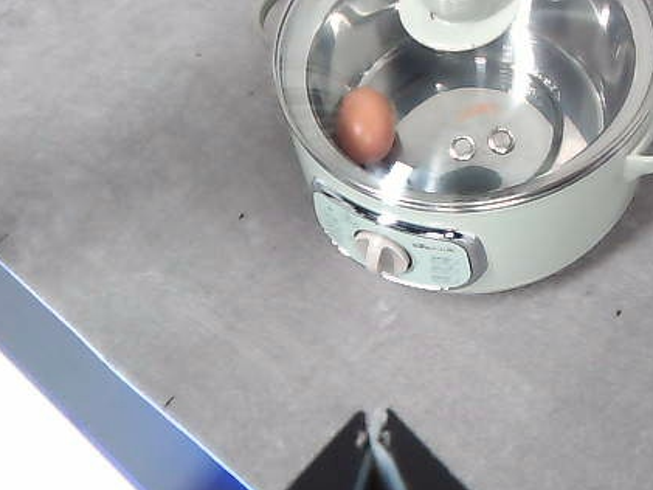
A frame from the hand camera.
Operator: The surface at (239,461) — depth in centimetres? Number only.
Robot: 48.2
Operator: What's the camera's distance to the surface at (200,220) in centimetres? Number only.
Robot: 58.0
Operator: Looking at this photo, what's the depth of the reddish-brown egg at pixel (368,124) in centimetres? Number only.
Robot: 48.1
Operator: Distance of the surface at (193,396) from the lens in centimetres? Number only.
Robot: 51.1
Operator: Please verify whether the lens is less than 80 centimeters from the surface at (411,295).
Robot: Yep
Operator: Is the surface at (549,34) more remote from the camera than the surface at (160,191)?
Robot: Nope
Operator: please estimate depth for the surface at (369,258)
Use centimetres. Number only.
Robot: 43.4
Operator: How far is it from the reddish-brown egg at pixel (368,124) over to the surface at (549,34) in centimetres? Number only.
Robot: 14.3
